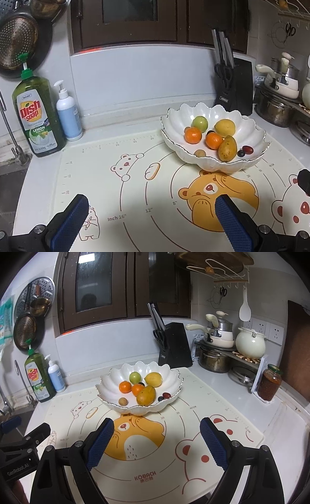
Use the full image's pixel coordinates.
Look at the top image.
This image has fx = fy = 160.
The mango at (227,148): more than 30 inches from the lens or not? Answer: Nope
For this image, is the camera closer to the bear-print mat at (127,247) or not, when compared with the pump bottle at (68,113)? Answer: Yep
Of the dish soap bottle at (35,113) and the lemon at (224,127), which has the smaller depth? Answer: dish soap bottle
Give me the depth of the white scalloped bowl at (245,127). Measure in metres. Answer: 0.439
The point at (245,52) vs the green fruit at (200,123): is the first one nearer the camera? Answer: Nope
